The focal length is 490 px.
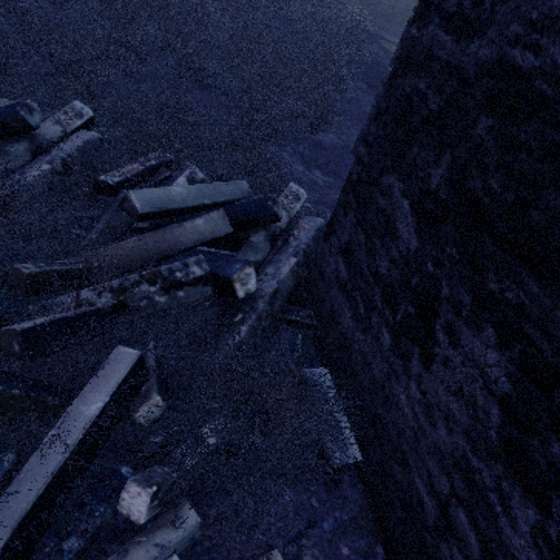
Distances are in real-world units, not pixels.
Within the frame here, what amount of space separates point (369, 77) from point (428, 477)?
10906 mm

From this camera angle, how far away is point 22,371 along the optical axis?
2641 millimetres

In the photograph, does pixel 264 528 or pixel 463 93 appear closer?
pixel 463 93

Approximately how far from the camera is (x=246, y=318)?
348cm

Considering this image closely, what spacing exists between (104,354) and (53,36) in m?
4.93

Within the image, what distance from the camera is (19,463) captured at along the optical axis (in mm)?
2347

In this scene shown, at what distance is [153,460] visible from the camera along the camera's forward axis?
8.51ft

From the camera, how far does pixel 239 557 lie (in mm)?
2472

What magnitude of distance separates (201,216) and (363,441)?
1916 millimetres

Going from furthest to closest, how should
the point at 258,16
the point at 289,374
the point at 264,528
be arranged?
the point at 258,16
the point at 289,374
the point at 264,528

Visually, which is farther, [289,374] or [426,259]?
[289,374]

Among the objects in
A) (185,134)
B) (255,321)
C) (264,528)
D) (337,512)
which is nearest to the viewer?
(264,528)

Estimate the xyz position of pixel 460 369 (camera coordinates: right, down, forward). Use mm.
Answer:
(848, 420, 2198)

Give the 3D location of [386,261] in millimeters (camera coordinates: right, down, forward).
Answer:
(653, -105, 2921)

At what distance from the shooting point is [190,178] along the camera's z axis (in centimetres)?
453

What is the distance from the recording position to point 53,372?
2596 mm

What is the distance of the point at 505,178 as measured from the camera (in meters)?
2.05

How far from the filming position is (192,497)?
2660 millimetres

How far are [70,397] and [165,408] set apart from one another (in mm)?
485

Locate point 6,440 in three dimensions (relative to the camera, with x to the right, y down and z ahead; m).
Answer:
(-1.23, 0.74, 2.38)

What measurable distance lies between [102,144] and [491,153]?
10.7ft

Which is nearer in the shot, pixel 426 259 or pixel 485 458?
pixel 485 458

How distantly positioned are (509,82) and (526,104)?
17 cm
